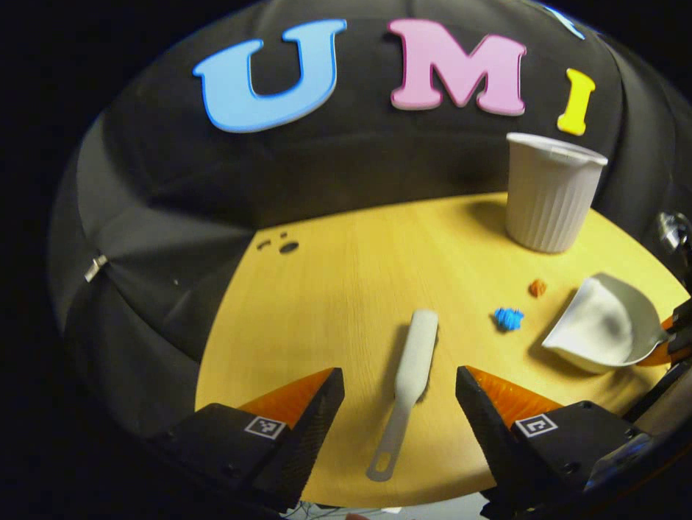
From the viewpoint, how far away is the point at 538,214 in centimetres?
33.2

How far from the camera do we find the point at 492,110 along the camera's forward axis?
0.374m

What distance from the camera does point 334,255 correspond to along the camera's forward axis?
505 mm

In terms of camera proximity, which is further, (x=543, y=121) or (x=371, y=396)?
(x=543, y=121)

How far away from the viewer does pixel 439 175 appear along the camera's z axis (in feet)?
1.726

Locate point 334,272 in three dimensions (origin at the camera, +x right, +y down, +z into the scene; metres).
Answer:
(-0.024, 0.027, 0.461)

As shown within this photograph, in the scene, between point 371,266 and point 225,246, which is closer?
point 371,266

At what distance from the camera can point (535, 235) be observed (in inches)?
14.09

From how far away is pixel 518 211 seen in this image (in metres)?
0.377

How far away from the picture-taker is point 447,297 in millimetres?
346

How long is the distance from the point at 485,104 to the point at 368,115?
11.23 inches

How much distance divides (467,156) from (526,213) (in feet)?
0.790

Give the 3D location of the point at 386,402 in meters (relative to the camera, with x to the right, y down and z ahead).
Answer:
(0.040, 0.197, 0.236)

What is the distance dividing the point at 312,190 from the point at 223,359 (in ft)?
1.487

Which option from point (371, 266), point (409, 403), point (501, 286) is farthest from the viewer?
point (371, 266)

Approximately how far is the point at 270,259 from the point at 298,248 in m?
0.075

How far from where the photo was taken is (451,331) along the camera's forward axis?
11.66 inches

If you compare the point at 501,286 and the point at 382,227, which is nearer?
the point at 501,286

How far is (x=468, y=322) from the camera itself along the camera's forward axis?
0.977ft

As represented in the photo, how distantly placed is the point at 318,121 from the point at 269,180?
190 mm

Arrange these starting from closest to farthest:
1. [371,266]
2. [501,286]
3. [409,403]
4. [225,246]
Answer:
[409,403] → [501,286] → [371,266] → [225,246]

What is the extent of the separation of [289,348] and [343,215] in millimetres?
437

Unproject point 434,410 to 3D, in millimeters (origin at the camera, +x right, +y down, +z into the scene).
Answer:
(94, 203, 210)
